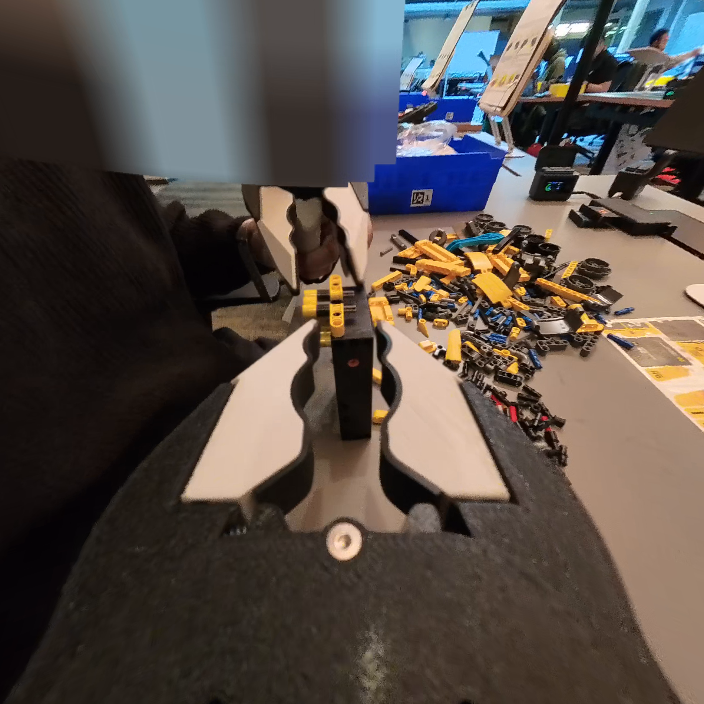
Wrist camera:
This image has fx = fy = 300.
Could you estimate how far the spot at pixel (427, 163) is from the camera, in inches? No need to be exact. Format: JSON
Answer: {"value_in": 21}
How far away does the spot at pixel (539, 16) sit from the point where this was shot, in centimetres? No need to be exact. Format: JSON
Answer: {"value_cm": 101}
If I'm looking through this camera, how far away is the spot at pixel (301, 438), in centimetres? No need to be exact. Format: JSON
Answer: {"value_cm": 8}
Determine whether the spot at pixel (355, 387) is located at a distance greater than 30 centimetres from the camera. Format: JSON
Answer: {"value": false}
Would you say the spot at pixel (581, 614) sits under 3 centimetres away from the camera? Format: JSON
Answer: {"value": false}
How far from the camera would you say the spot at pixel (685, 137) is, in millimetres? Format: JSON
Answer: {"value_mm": 326}
